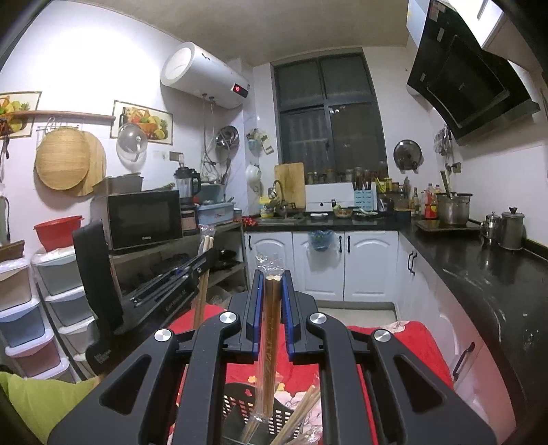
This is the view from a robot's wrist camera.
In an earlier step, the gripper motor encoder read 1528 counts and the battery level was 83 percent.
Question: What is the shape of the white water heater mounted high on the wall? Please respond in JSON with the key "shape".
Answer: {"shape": "cylindrical"}

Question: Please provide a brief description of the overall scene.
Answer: The photo shows a kitchen with white walls, white cabinets and dark countertops. Shelves, drawers and various cooking items line the sides, and a window stands above the sink area. In the foreground, black gripper parts are visible near a clear container holding wooden sticks, with a red patterned cloth beneath.

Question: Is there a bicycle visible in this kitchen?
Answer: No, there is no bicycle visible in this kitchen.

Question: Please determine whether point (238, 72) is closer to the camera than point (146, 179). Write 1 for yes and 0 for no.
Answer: 0

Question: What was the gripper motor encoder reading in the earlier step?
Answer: 1528 counts

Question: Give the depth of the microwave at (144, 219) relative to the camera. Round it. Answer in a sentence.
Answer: From the lens, the microwave at (144, 219) is about 89 centimeters away.

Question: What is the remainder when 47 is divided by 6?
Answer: The remainder is 5.

